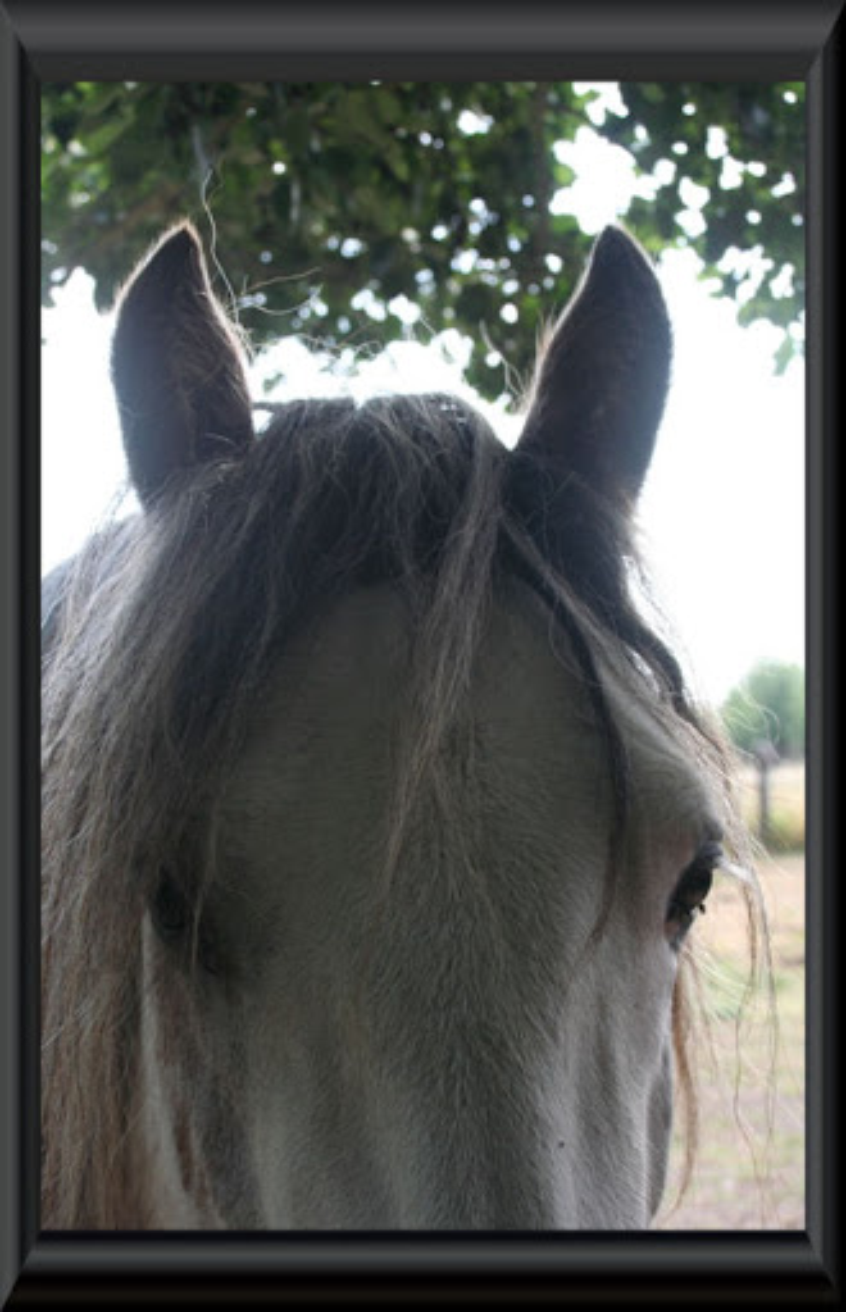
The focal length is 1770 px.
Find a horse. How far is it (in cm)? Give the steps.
Pixel: (373, 793)
Edge pixels: (349, 1223), (388, 401)
Span in pixels = √((388 - 349)² + (1223 - 401)²) = 823 px
Actual span ≈ 48.0 cm
Distance from the camera = focal length · actual span / span in pixels = 1770 · 48.0 / 823 = 103.2 cm
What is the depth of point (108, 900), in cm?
104.7
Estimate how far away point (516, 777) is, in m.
0.99
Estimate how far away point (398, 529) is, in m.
1.08
